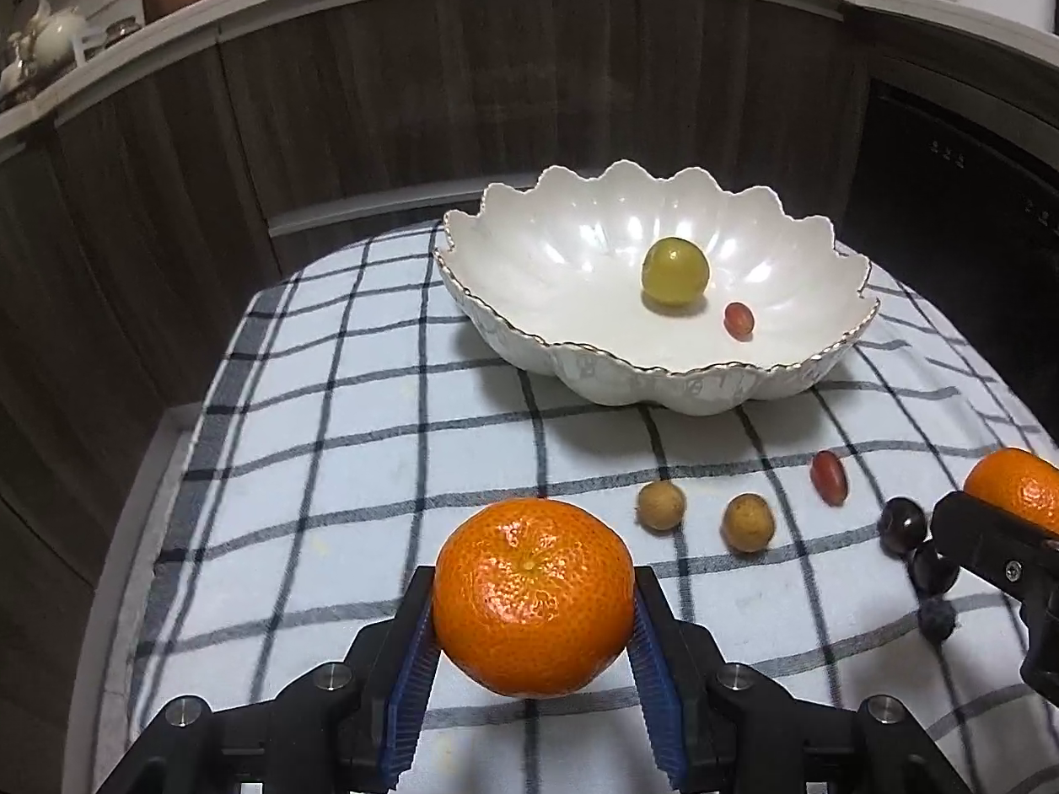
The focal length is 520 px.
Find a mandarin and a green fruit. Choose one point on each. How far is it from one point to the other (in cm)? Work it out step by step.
Mandarin: pixel (534, 595), depth ≈ 9.1 cm
Green fruit: pixel (675, 271), depth ≈ 31.2 cm
Gap in the image plane ≈ 16.8 cm
Depth gap = 31.2 - 9.1 = 22.1 cm
Total distance = √(gap in the image plane² + depth gap²) = √(16.8² + 22.1²) = 27.8 cm
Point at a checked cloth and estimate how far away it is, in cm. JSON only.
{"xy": [336, 413], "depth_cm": 29.2}
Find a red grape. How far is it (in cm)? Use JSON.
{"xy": [739, 319], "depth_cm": 30.9}
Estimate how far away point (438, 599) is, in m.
0.10
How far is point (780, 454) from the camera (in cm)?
25.9
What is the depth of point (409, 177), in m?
0.68
